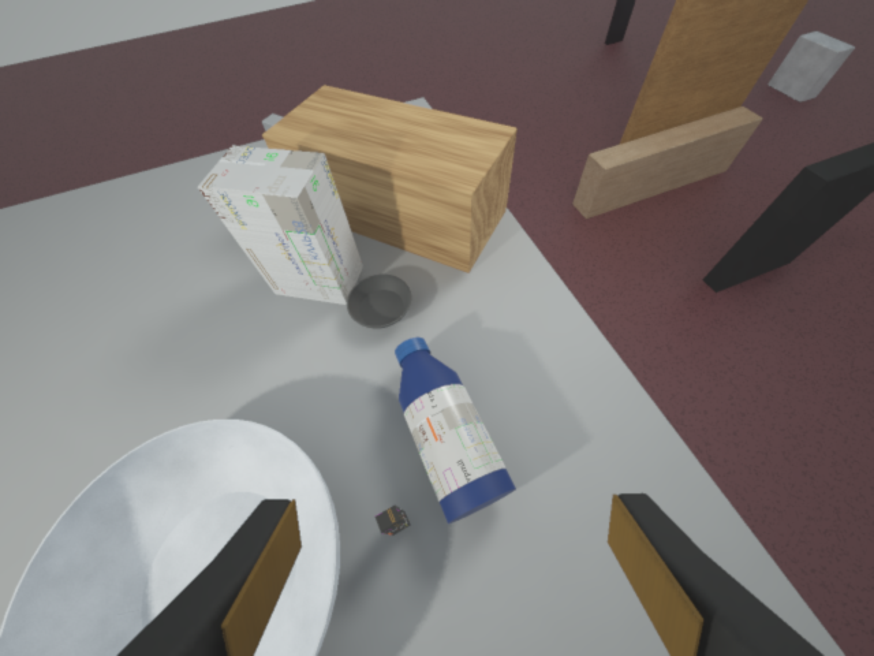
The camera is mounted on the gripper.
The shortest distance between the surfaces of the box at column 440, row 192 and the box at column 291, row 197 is 4.1cm.
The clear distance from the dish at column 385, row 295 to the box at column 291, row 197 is 0.6cm.
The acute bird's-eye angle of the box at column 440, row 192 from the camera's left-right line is 27 deg.
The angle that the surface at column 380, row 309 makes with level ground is 0 deg.
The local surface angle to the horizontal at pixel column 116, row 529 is 42 deg.
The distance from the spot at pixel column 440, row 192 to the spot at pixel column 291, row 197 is 12.7cm.
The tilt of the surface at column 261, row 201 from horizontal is 90 deg.
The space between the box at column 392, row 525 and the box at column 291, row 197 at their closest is 21.0cm.
